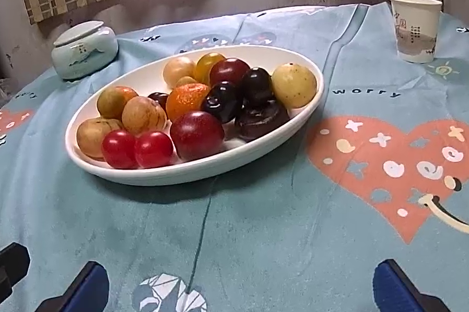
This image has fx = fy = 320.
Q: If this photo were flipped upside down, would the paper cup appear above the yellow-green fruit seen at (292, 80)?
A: no
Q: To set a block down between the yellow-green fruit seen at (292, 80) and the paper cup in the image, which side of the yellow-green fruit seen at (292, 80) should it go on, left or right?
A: right
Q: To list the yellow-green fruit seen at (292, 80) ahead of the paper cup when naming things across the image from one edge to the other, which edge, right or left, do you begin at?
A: left
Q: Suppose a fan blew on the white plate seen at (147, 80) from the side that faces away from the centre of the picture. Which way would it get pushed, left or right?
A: right
